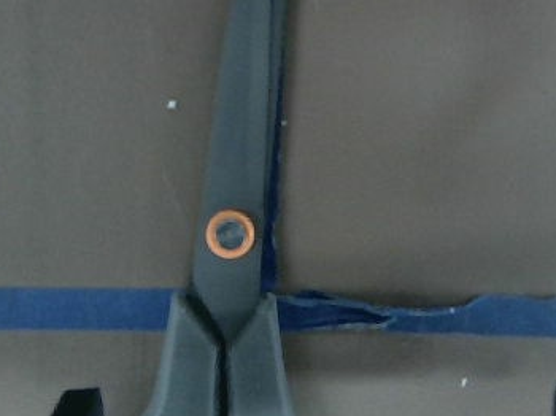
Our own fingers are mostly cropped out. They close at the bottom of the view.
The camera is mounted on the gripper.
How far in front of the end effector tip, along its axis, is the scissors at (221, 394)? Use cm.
1.5 centimetres

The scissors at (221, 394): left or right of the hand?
Left

